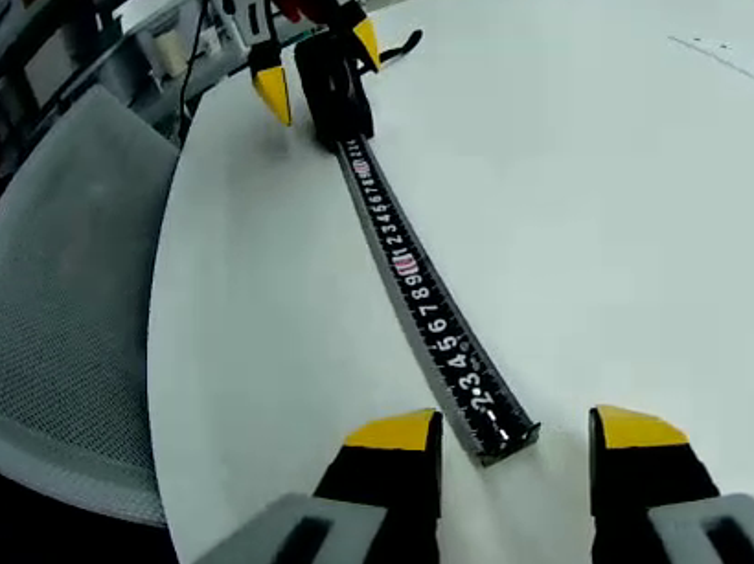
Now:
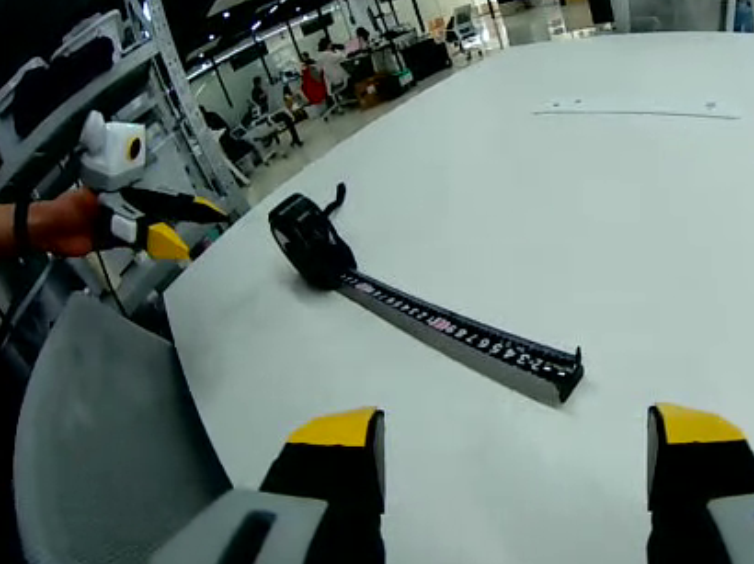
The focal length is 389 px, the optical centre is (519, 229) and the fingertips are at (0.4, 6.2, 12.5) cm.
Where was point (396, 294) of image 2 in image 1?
[386, 194]
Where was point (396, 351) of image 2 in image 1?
[349, 267]
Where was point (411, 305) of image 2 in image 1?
[392, 218]
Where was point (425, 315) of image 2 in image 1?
[399, 241]
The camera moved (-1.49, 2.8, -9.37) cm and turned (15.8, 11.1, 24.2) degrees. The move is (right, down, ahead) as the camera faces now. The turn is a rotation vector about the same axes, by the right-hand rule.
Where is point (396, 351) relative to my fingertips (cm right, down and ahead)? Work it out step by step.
Same point in image 1: (349, 267)
Lens distortion: small
Corrected for the turn = (349, 267) rotated by (-15.8, -11.1, -24.2) degrees = (292, 492)
Shift in y = 492 - 351 = 141 px
Pixels from centre = 492 - 229 = 263 px
Depth = (focal length · move down - pixels from centre · move ahead) / shift = (389 · 2.8 - 263 · (-9.37)) / 141 = (1089.2 - (-2464.31)) / 141 = 3553.51 / 141 = 25.2 cm
Right of the camera ≈ -8.6 cm
Down from the camera ≈ 8.6 cm
Offset = (right, down, depth) - fingertips = (-8.6, 8.6, 25.2) - (0.4, 6.2, 12.5) = (-9.0, 2.4, 12.7) cm
Between the fingers? no
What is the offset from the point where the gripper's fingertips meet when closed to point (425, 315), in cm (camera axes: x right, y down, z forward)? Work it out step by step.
Same point in image 1: (399, 241)
Lens distortion: small
Corrected for the turn = (399, 241) rotated by (-15.8, -11.1, -24.2) degrees = (343, 430)
Shift in y = 430 - 315 = 115 px
Pixels from centre = 430 - 229 = 201 px
Depth = (focal length · move down - pixels from centre · move ahead) / shift = (389 · 2.8 - 201 · (-9.37)) / 115 = (1089.2 - (-1883.37)) / 115 = 2972.57 / 115 = 25.8 cm
Right of the camera ≈ -6.5 cm
Down from the camera ≈ 5.9 cm
Offset = (right, down, depth) - fingertips = (-6.5, 5.9, 25.8) - (0.4, 6.2, 12.5) = (-6.9, -0.3, 13.3) cm
Between the fingers? no
